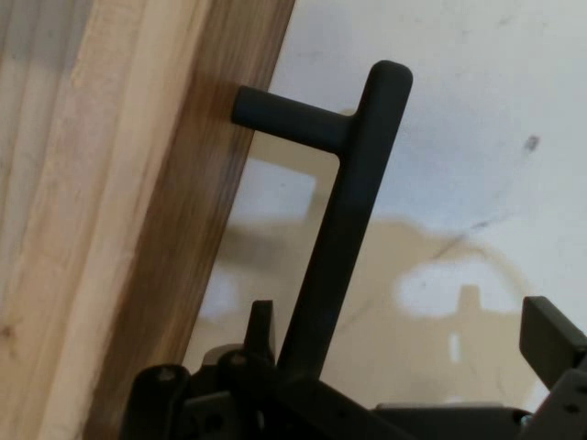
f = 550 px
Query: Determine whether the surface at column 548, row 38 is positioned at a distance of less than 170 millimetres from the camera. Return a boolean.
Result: False
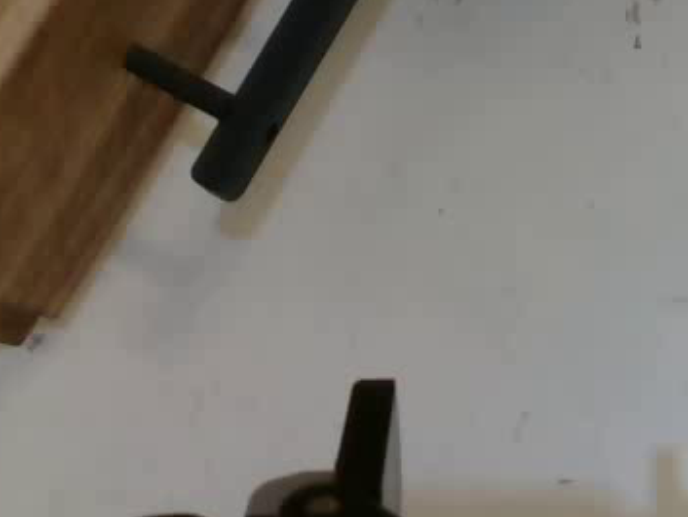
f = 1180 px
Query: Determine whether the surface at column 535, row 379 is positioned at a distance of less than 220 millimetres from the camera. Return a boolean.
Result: False
